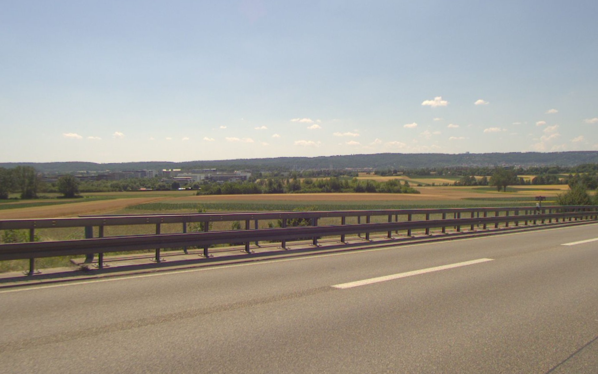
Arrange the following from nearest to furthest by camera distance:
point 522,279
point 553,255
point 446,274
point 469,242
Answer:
point 522,279, point 446,274, point 553,255, point 469,242

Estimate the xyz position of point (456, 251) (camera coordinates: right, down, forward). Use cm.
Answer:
(471, 186, 1330)

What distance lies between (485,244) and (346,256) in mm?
5709

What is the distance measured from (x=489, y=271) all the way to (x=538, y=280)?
4.01ft

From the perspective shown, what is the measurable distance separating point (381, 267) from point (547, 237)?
453 inches

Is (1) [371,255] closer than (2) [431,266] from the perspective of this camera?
No

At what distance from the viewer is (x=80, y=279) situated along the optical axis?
8.36 metres

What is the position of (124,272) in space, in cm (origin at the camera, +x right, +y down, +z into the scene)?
(-363, 172, 897)

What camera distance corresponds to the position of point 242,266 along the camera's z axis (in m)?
10.1

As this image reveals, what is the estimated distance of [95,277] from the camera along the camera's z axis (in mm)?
8515

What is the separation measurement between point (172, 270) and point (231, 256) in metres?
1.98

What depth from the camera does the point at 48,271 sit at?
8642mm

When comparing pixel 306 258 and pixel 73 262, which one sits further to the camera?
pixel 306 258

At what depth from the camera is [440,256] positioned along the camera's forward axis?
1194cm

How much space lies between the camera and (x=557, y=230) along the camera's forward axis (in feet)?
72.5

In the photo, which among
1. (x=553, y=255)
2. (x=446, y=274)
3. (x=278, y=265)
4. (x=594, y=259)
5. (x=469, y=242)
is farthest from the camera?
(x=469, y=242)

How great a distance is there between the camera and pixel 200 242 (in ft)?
35.1

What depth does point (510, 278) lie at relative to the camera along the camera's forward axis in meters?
8.70

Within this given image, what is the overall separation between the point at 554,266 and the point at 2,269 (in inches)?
470

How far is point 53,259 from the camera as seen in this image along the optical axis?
10.0 m

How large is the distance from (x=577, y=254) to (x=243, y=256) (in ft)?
30.3

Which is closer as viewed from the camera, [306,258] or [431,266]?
[431,266]

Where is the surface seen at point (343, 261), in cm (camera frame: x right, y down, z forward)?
(110, 178, 1087)
